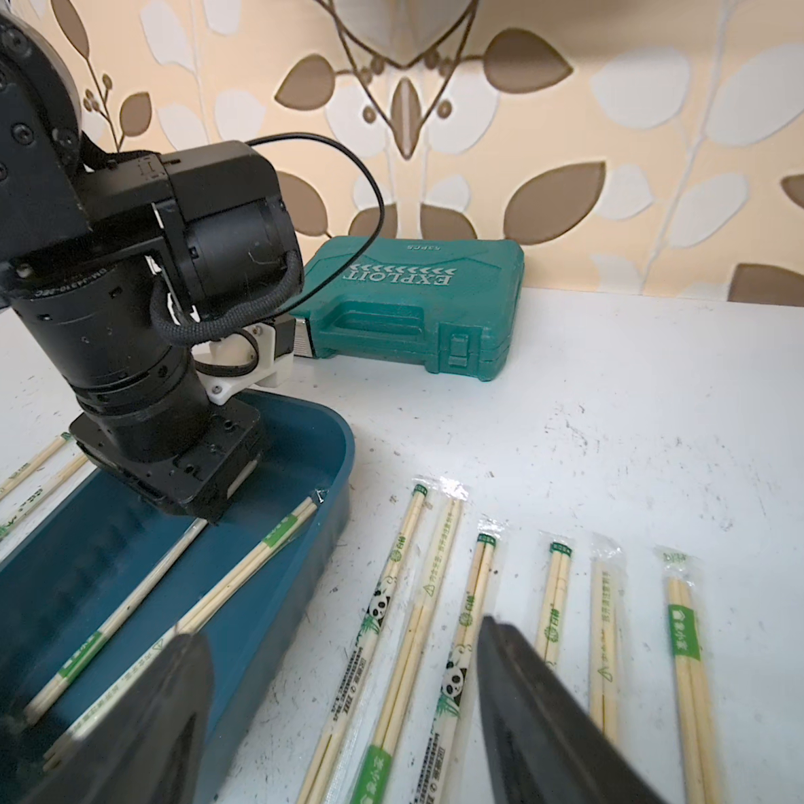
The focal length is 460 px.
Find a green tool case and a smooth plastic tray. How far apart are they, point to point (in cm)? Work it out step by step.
Green tool case: pixel (422, 301), depth ≈ 44.6 cm
Smooth plastic tray: pixel (87, 556), depth ≈ 31.5 cm
Offset across the image ≈ 32.0 cm
Depth offset = 44.6 - 31.5 = 13.1 cm
Distance = √(offset across the image² + depth offset²) = √(32.0² + 13.1²) = 34.6 cm
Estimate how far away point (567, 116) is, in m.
0.465
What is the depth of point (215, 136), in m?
0.648
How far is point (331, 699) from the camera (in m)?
0.249
